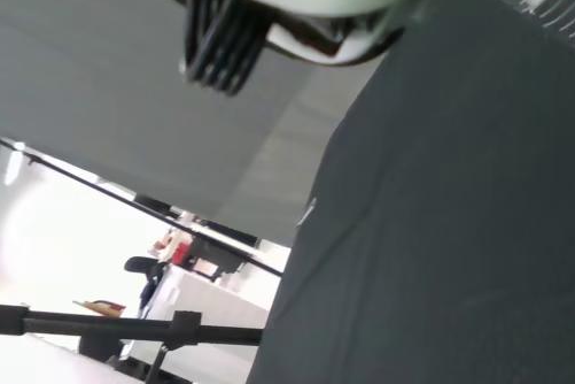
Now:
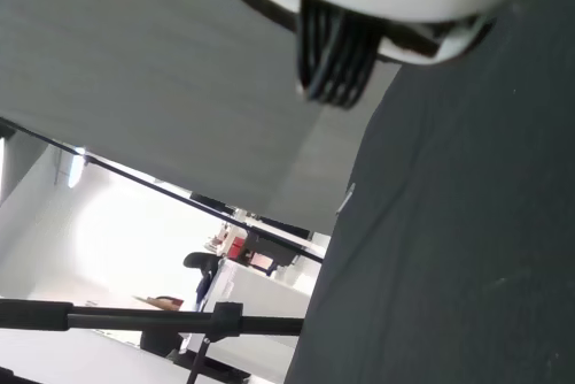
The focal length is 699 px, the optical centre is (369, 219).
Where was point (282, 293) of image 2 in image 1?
[229, 301]
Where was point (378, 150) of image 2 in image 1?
[340, 166]
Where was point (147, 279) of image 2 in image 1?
[84, 282]
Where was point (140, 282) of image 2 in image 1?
[77, 284]
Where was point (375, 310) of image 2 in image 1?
[342, 324]
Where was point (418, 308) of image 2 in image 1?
[387, 324]
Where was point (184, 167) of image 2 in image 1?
[132, 170]
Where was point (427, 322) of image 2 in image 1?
[396, 337]
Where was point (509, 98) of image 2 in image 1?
[476, 130]
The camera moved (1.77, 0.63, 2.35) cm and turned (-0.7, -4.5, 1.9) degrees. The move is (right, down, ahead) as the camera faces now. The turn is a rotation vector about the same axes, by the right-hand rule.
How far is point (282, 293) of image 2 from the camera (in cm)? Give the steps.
Same point in image 1: (229, 301)
Lens distortion: small
With the camera's turn undone = (229, 301) rotated by (0.7, 4.5, -1.9) degrees = (288, 295)
Parallax in x = 288 − 282 = 6 px, too small to triangulate
Depth by eye ≈ 269.7 cm
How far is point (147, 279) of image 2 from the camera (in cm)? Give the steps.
Same point in image 1: (84, 282)
Lens distortion: small
With the camera's turn undone = (84, 282) rotated by (0.7, 4.5, -1.9) degrees = (148, 280)
Parallax in x = 148 − 147 = 1 px, too small to triangulate
Depth by eye ≈ 651.3 cm
